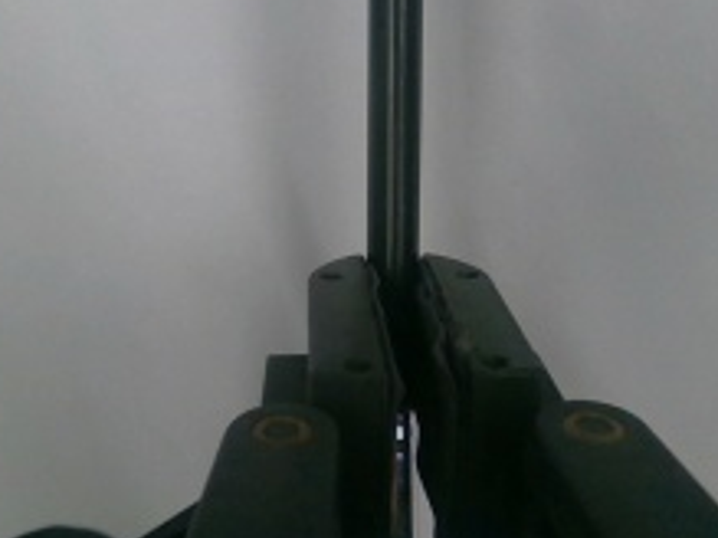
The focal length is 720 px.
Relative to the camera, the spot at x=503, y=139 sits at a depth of 14 cm.
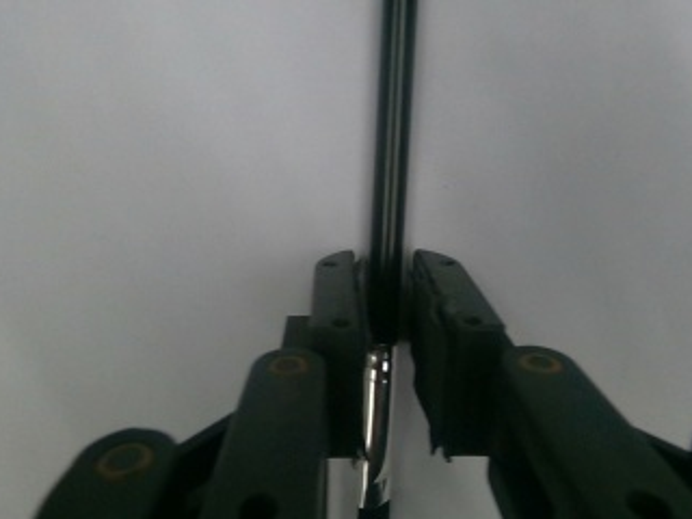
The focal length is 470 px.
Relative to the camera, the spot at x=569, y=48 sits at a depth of 10 cm.
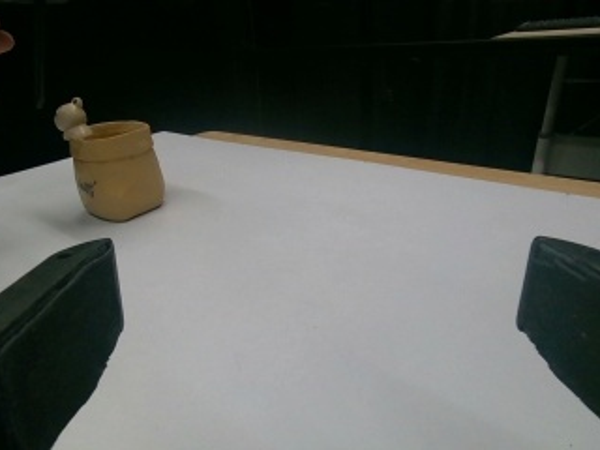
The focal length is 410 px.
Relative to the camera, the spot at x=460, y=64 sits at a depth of 157 cm.
